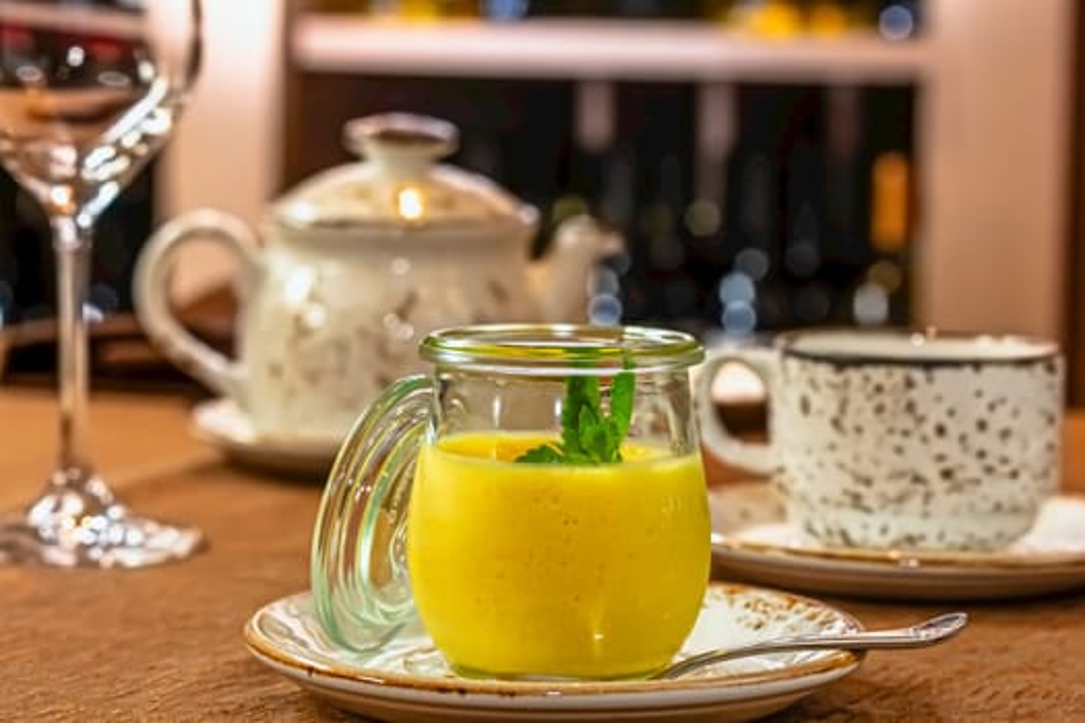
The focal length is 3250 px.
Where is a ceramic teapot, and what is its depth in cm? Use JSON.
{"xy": [366, 275], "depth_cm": 125.9}
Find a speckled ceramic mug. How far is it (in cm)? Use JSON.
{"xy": [904, 434], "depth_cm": 102.9}
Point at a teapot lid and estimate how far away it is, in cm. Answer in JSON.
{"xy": [399, 182], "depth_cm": 126.7}
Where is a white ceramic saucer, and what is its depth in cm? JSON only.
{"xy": [257, 445], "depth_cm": 125.6}
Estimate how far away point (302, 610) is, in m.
0.933
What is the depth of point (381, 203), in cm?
126.1
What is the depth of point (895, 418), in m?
1.028
